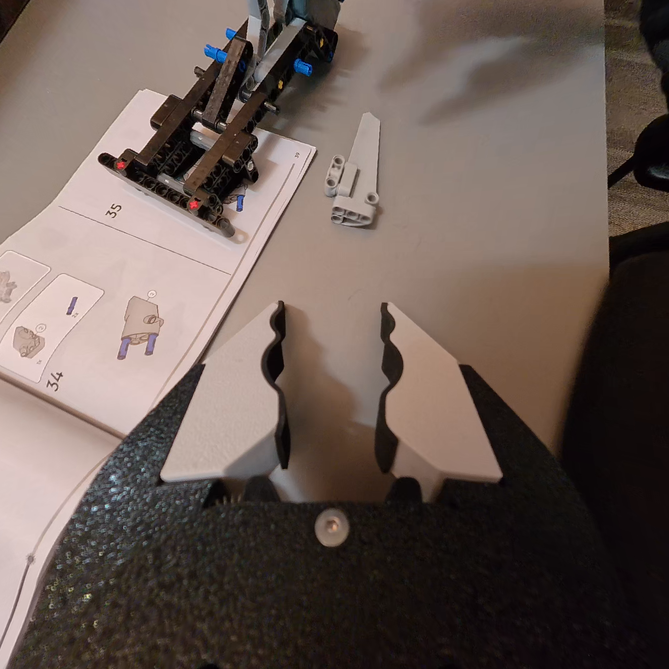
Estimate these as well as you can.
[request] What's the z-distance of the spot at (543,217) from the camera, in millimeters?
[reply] 169 mm
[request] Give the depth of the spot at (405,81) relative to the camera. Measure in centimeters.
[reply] 19.5 cm
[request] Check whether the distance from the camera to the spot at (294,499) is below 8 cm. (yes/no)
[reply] No
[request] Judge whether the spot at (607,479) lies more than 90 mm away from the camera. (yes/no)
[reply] Yes
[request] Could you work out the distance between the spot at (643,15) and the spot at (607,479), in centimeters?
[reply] 21.6 cm
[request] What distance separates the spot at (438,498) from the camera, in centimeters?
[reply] 6.4 cm
